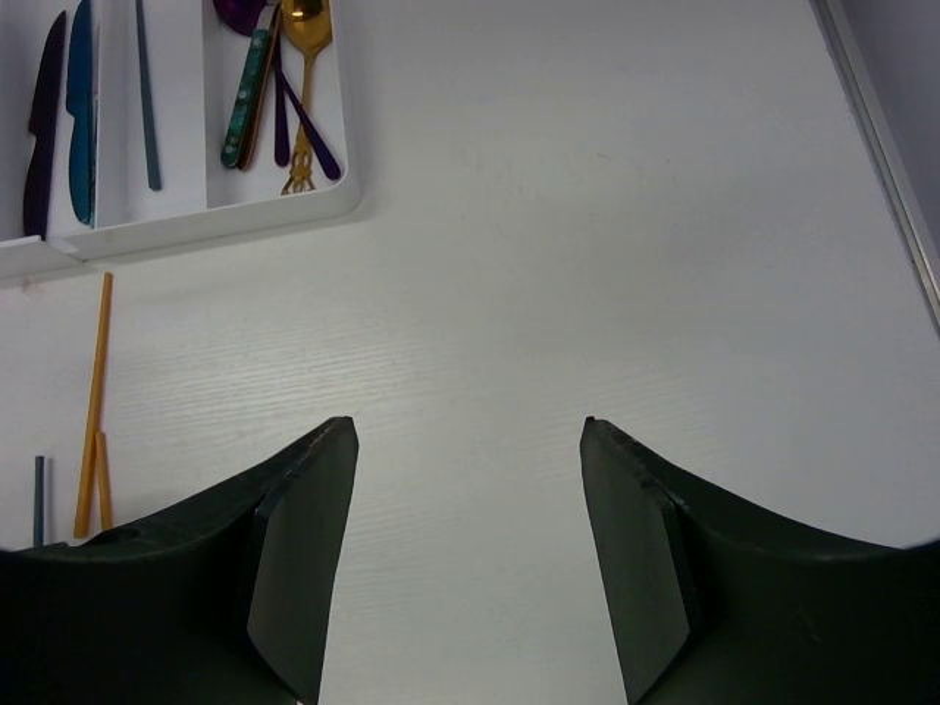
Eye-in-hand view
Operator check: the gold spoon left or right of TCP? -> left
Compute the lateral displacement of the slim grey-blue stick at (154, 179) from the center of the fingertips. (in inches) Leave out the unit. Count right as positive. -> -9
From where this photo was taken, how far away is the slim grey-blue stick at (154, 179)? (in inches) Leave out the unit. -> 17
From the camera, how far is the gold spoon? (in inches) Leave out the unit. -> 17
